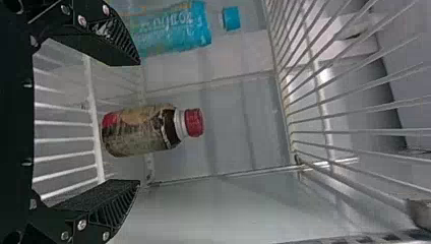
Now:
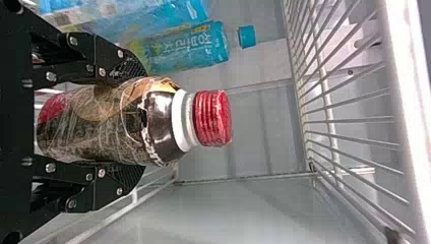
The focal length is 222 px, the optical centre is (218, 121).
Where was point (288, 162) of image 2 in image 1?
[272, 157]
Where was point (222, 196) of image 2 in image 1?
[205, 193]
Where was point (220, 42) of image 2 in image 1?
[202, 21]
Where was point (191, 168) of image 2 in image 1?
[169, 167]
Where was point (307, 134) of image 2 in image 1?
[291, 127]
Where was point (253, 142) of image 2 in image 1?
[236, 137]
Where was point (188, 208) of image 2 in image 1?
[168, 207]
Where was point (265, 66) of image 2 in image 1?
[247, 57]
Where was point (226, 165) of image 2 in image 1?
[207, 162]
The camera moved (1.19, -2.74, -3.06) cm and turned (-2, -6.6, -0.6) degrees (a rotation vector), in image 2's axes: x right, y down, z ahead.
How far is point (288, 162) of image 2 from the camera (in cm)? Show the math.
Same point in image 1: (272, 157)
Lens distortion: small
Corrected for the turn = (272, 157) rotated by (2, 6.6, 0.6) degrees = (299, 151)
Disparity in x = 299 - 288 = 11 px
Pixels from centre = 299 - 218 = 81 px
Depth = (focal length · move right - pixels from centre · move ahead) / disparity = (222 · 1.19 - 81 · (-3.06)) / 11 = (264.18 - (-247.86)) / 11 = 512.04 / 11 = 46.5 cm
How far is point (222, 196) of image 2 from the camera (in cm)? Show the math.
Same point in image 1: (205, 193)
Lens distortion: small
Corrected for the turn = (205, 193) rotated by (2, 6.6, 0.6) degrees = (230, 184)
Disparity in y = 184 - 196 = -12 px
Pixels from centre = 184 - 121 = 63 px
Depth = (focal length · move down - pixels from centre · move ahead) / disparity = (222 · (-2.74) - 63 · (-3.06)) / (-12) = (-608.28 - (-192.78)) / (-12) = -415.5 / (-12) = 34.6 cm
